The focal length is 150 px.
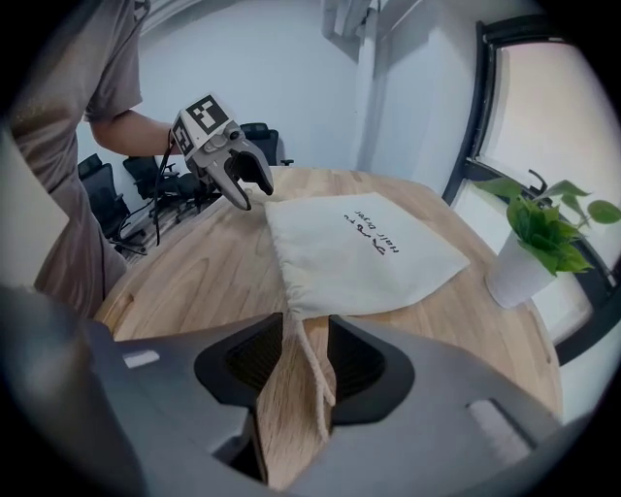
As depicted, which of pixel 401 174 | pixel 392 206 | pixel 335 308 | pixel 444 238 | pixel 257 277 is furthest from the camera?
pixel 401 174

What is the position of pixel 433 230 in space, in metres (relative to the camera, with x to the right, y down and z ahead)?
(0.263, -0.032, 0.259)

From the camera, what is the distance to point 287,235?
217 mm

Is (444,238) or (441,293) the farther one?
(444,238)

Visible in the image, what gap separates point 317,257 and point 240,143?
244 mm

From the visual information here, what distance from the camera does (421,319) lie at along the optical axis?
127mm

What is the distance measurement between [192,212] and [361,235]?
2.16m

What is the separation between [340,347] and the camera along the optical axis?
0.290 ft

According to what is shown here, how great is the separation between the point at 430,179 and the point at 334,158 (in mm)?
1012

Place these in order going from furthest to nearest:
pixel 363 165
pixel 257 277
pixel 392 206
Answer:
pixel 363 165, pixel 392 206, pixel 257 277

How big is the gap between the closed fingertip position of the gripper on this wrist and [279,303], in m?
0.04

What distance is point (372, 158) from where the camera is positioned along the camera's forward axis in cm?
118.2

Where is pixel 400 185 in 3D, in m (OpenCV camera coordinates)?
(0.332, -0.220, 0.470)

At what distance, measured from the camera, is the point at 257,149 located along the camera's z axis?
244 mm

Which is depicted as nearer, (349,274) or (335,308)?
(335,308)

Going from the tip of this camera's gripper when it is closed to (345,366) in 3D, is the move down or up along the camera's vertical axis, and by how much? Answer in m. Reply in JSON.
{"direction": "down", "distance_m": 0.027}

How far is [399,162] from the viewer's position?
30.69 inches

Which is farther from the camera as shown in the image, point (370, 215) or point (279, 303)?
point (370, 215)

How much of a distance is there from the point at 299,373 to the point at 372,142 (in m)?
1.51

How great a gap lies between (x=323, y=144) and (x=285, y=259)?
1.54 metres

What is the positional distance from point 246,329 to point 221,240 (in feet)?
0.59

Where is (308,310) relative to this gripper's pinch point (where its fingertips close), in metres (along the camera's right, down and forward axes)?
(0.005, 0.010, 0.031)

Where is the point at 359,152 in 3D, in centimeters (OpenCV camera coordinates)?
(42.5, -79.7, 110.4)

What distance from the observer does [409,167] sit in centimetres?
67.1

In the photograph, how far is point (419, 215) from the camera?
11.91 inches

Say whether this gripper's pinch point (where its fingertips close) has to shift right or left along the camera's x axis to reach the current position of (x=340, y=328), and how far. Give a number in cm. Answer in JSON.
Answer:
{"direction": "right", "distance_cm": 2.7}

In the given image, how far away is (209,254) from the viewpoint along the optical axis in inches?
7.37
